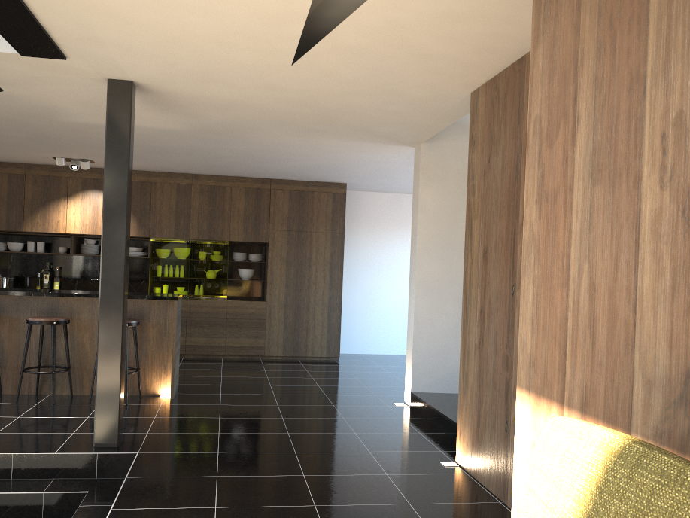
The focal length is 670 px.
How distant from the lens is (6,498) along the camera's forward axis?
14.2 feet

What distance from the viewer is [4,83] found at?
5128 mm

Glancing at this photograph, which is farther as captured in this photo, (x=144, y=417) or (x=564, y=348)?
(x=144, y=417)

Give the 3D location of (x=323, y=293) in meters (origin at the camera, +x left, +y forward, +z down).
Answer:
(0.33, 10.06, 0.52)

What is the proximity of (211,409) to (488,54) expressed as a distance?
13.3 feet

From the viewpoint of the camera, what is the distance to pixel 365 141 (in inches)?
271

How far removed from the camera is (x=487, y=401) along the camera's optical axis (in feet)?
14.2

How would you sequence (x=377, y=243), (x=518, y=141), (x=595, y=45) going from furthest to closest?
(x=377, y=243)
(x=518, y=141)
(x=595, y=45)

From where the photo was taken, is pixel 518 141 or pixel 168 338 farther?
pixel 168 338

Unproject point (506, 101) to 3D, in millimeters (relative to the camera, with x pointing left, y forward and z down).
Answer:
(-1018, 4260, -997)

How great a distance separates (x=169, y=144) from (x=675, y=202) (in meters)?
6.75

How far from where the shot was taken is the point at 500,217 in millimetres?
4254

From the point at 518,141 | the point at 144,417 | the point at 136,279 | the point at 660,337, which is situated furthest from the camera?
the point at 136,279

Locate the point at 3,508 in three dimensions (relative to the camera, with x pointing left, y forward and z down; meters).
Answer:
(2.24, 4.31, 1.64)

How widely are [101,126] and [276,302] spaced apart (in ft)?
13.5

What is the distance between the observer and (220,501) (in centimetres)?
382

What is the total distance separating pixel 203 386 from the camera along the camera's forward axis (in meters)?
7.46

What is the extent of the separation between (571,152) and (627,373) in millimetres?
614

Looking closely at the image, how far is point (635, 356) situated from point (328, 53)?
313 centimetres

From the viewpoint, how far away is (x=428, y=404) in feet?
20.4

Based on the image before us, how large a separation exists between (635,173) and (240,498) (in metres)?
3.14

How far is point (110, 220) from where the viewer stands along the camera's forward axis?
486 cm

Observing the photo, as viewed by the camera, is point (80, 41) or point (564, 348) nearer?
point (564, 348)
